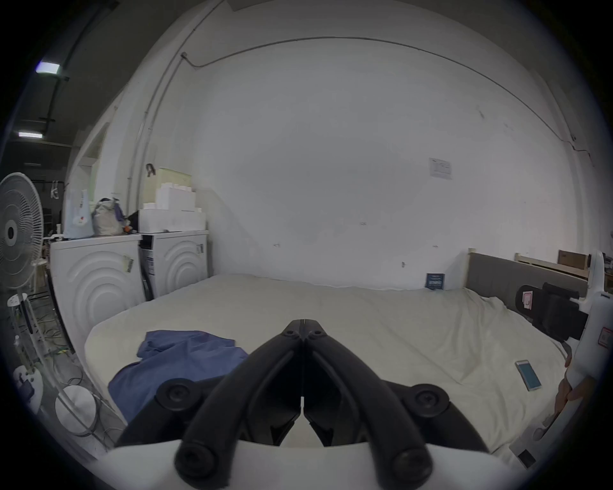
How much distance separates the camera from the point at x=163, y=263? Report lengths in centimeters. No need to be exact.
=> Roughly 90 centimeters.
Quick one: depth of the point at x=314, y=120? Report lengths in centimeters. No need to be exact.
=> Roughly 126 centimeters from the viewpoint.
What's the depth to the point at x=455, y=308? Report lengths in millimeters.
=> 762 millimeters.
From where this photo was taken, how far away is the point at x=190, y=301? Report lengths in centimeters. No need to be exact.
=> The point at x=190, y=301 sits about 77 centimeters away.
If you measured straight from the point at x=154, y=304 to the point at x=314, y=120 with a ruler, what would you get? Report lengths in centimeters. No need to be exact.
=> 166 centimeters
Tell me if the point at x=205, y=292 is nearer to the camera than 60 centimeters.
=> Nope
